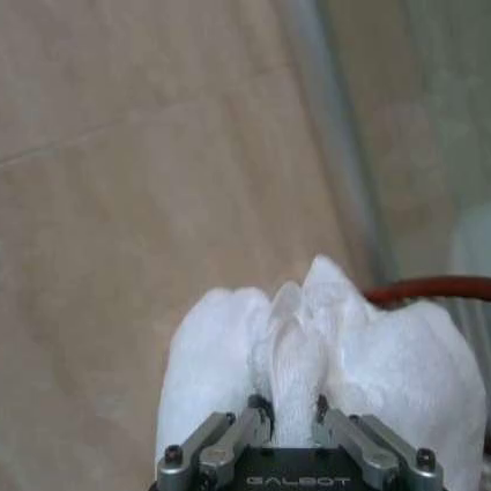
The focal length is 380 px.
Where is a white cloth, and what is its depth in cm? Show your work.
Pixel: (402, 366)
Edge pixels: (175, 336), (483, 434)
Span in the image = √((483 - 175)² + (434 - 336)²) = 323 px
Real span ≈ 19.7 cm
Depth = focal length · real span / span in the image = 380 · 19.7 / 323 = 23.2 cm
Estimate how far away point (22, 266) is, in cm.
18.5
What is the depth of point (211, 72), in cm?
32.0
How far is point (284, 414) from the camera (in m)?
0.195
